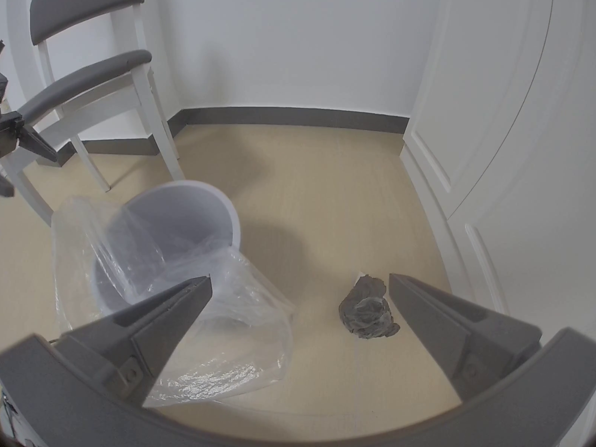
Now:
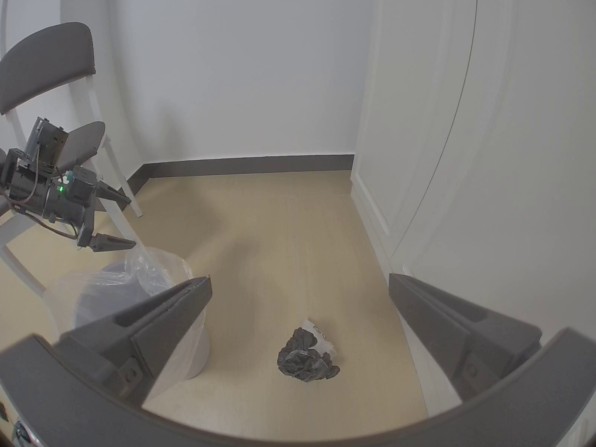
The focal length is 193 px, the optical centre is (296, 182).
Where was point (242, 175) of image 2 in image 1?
[286, 126]
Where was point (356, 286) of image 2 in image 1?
[409, 245]
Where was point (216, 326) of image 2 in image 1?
[260, 273]
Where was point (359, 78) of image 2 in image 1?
[419, 37]
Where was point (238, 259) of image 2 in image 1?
[285, 205]
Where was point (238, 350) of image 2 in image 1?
[283, 301]
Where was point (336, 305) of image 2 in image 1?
[388, 262]
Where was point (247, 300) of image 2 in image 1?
[295, 247]
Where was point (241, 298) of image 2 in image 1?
[288, 245]
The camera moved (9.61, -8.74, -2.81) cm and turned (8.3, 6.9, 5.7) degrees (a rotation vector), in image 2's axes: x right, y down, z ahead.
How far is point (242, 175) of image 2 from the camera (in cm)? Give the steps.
In image 1: (286, 126)
Lens distortion: small
Without the rotation = (286, 126) rotated by (-8.3, -6.9, -5.7) degrees = (259, 157)
Parallax in y = 157 - 175 = -18 px
Pixels from centre = 157 - 182 = -25 px
Depth = (focal length · move down - pixels from centre · move ahead) / parallax = (193 · (-8.74) - (-25) · (-2.81)) / (-18) = (-1686.82 - 70.25) / (-18) = -1757.07 / (-18) = 97.6 cm
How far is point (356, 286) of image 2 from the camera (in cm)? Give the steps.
In image 1: (409, 245)
Lens distortion: too large to triangulate
Depth ≈ 50.1 cm
